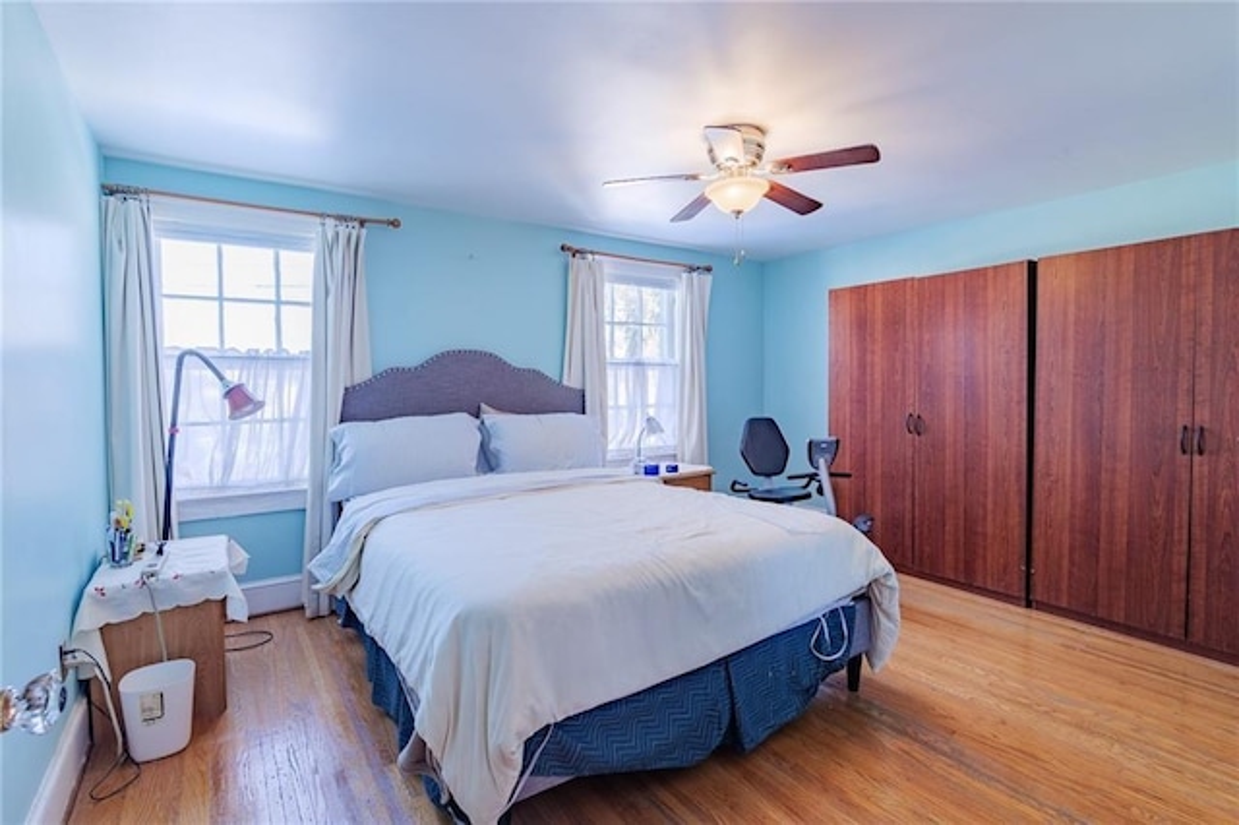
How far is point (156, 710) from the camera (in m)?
2.049
